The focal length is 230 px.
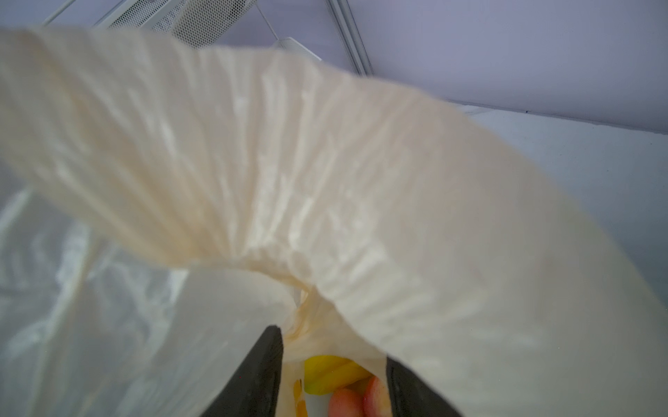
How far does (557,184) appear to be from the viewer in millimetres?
289

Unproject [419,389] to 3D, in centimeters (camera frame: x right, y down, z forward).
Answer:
(2.4, 4.7, 6.2)

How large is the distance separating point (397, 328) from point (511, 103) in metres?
0.444

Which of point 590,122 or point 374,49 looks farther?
point 374,49

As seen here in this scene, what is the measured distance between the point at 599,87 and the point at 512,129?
0.307 ft

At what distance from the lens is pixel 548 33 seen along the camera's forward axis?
29.6cm

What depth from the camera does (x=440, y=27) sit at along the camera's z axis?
1.309 ft

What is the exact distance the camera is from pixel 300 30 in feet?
1.692

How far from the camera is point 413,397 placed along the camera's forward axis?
6.4 centimetres

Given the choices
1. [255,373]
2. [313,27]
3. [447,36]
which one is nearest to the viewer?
[255,373]

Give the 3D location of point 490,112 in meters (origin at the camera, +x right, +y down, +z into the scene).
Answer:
(0.272, -0.143, 0.397)

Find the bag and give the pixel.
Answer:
(325, 162)

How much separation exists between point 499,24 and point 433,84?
16.2cm

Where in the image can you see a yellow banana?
(332, 372)

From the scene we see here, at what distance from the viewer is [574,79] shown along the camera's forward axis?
0.308m

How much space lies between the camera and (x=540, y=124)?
0.342 meters

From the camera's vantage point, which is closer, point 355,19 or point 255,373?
point 255,373

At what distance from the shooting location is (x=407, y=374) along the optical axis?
0.227ft
